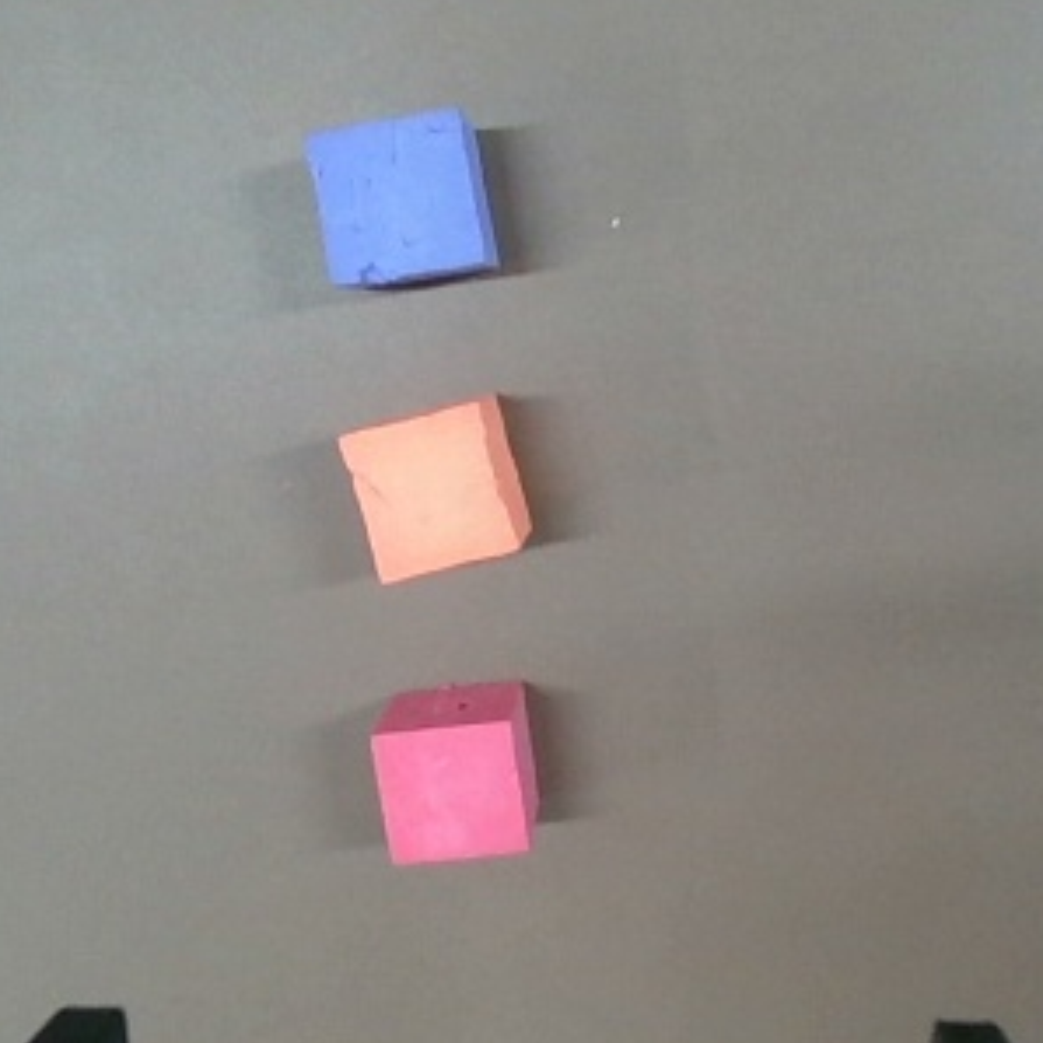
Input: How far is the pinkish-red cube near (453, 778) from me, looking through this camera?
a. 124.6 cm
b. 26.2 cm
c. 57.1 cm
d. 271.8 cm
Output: c
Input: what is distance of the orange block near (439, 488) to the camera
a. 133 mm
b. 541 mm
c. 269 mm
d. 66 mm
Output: b
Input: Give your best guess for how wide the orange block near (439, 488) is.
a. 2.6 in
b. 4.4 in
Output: a
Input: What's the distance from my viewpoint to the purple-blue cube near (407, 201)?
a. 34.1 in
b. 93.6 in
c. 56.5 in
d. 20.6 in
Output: d
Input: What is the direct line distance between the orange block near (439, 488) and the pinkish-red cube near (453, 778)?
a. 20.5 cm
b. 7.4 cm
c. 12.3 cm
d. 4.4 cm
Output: c
